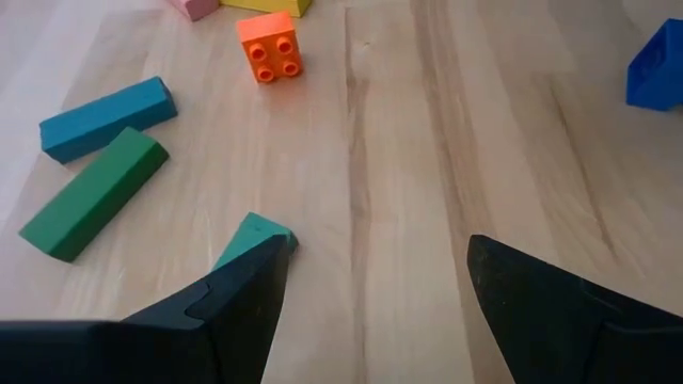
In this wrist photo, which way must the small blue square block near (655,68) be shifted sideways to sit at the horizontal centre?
Left

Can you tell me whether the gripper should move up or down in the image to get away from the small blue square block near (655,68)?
Down

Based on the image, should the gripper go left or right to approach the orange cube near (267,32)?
Left

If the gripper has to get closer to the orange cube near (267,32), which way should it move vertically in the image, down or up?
Up

